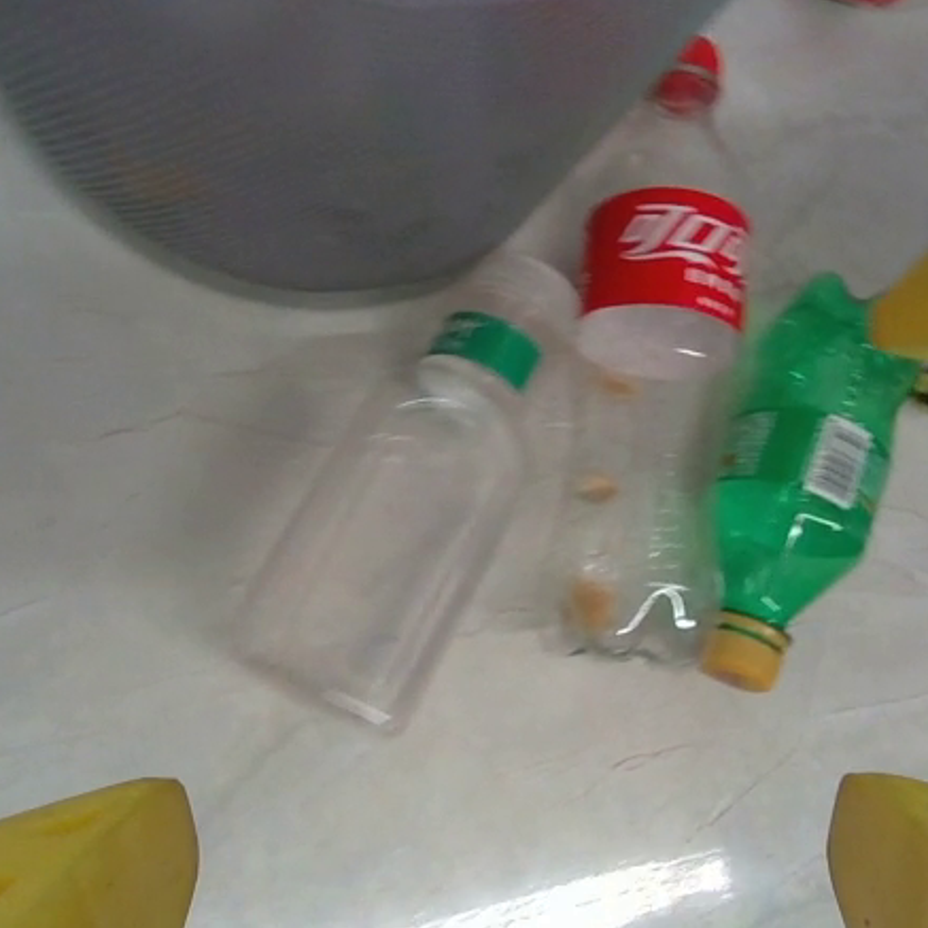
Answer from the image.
Drag the green bottle at [810, 430] horizontally toward the nearest side edge of the frame. Which of its sides is at the back, left or right? left
Are both of these false from the camera's view: 'the white-capped bottle at [368, 582] is left of the gripper' and 'the gripper is right of the white-capped bottle at [368, 582]'? no
In top-left-origin pixel coordinates, would checking whether the y of the white-capped bottle at [368, 582] exceeds the y of the green bottle at [810, 430] return true? yes
Which direction, right or left, would the white-capped bottle at [368, 582] need to go to end up on the other side of the green bottle at [810, 430] as seen by the camera? right
